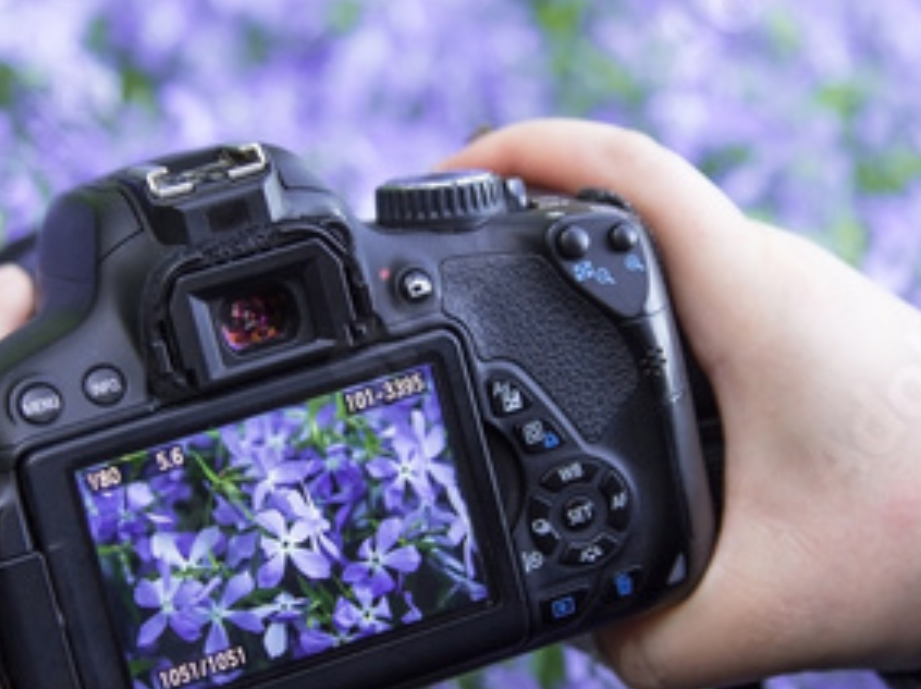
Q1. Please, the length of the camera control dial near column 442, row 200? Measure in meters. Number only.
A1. 0.023

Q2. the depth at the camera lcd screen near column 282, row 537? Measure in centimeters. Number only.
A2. 49.0

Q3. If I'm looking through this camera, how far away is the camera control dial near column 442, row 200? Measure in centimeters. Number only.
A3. 51.0

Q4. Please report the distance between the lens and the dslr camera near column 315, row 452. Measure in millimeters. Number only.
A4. 491

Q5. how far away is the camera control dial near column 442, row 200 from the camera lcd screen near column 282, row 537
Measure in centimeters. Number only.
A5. 6.9

